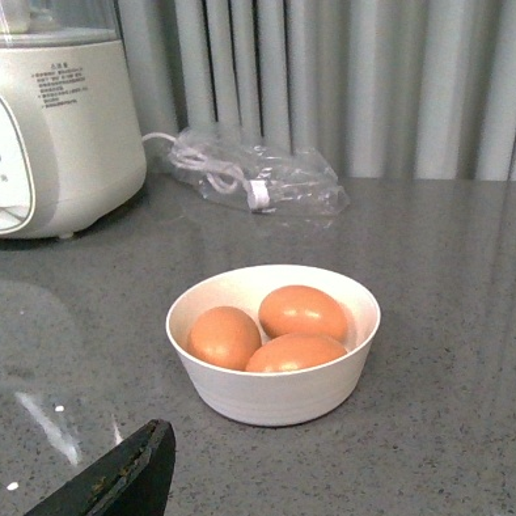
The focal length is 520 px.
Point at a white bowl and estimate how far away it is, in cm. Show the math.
Location: (291, 398)
Edge pixels: (173, 345), (369, 345)
Span in pixels = 369 - 173 = 196 px
Physical span ≈ 10.7 cm
Depth = focal length * physical span / span in pixels = 520 * 10.7 / 196 = 28.4 cm
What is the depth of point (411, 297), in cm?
41.2
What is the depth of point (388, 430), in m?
0.281
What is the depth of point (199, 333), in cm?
28.8
